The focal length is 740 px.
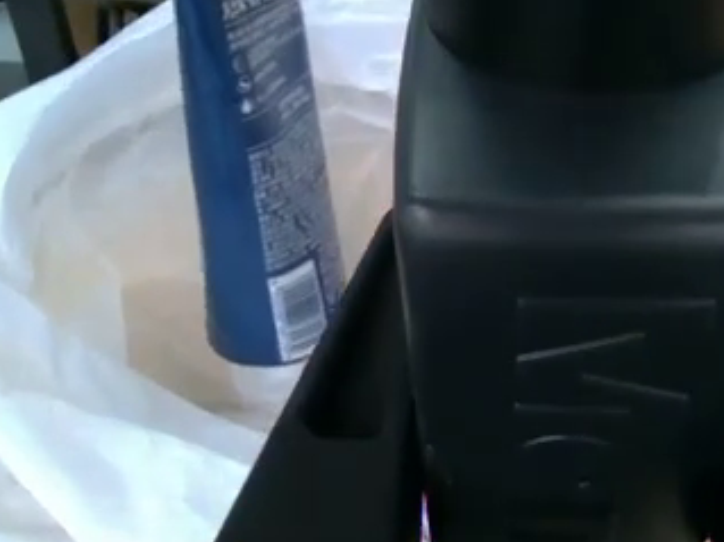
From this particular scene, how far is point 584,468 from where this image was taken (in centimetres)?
7.5

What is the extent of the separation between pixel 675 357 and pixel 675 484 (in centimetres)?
2.1

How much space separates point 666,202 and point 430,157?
19 millimetres

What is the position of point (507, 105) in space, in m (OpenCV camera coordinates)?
(0.013, -0.014, 0.062)

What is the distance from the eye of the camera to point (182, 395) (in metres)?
0.29

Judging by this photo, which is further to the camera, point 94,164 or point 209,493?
point 94,164

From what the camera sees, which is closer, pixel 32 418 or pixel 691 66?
pixel 691 66

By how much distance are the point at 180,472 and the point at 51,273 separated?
0.325 feet

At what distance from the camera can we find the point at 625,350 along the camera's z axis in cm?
6.2

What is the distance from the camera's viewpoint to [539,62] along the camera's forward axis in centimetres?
6.1

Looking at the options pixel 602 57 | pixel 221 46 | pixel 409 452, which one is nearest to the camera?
pixel 602 57

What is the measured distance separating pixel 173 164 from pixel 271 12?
0.10 m

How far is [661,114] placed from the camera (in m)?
0.06

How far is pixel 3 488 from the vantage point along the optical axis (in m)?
0.23

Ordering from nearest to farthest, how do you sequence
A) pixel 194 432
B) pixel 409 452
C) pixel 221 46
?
pixel 409 452, pixel 221 46, pixel 194 432

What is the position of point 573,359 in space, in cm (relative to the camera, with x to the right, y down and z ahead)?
(1.9, 0.8, 6.4)

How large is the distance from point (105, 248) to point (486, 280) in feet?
0.94

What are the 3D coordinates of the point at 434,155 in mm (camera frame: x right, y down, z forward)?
(6, -9, 60)

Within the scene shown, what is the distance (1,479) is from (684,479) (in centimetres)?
21.2

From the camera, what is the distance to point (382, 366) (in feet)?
0.30

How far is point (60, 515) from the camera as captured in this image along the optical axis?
23.2 centimetres

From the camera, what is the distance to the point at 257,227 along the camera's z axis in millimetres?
257
